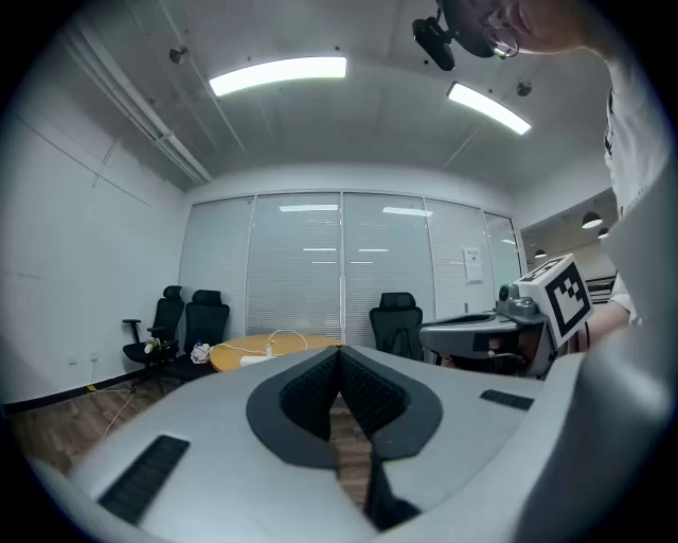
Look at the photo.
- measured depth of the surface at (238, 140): 59.1 in
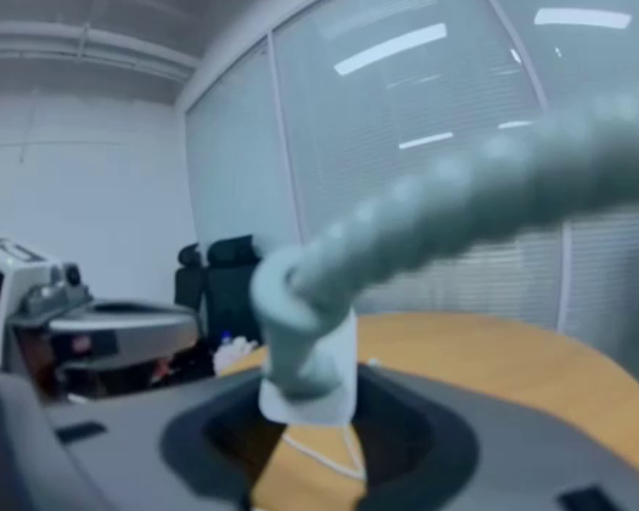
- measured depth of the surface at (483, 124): 22.0 in
